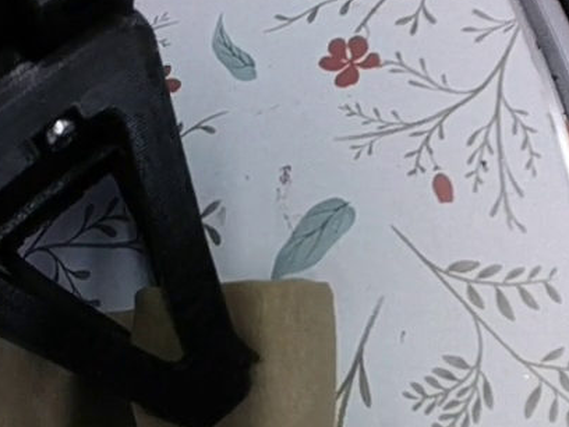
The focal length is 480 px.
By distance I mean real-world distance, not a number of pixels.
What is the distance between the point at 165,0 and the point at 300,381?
14.2cm

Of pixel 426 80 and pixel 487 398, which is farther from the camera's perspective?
pixel 426 80

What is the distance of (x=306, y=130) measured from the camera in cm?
13.4

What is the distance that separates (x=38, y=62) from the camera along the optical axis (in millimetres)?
67

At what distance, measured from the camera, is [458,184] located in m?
0.121

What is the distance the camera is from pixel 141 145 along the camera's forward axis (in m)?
0.078

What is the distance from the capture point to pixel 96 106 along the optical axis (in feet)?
0.239

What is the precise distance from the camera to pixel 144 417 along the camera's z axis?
10.7 cm

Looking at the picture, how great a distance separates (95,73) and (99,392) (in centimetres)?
8.3

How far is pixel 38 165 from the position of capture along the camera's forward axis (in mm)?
78

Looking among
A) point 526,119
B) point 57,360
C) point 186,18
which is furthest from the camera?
point 186,18

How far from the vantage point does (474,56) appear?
0.434 feet

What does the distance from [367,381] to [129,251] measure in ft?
0.249

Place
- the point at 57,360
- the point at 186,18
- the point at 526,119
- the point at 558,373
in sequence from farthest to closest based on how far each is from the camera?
the point at 186,18, the point at 526,119, the point at 558,373, the point at 57,360

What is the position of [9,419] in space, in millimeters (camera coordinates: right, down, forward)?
(-74, 55, 104)

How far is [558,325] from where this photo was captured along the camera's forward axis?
0.342 ft

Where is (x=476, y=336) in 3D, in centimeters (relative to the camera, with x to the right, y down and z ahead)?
(4.8, 2.9, 10.8)

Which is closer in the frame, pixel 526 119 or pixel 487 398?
pixel 487 398

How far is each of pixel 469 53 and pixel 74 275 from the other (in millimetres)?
138

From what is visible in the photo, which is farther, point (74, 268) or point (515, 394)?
point (74, 268)

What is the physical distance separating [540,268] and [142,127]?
9.9 centimetres

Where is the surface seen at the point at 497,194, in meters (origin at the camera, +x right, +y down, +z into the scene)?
(0.056, -0.006, 0.118)

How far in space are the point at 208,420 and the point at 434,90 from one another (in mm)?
106
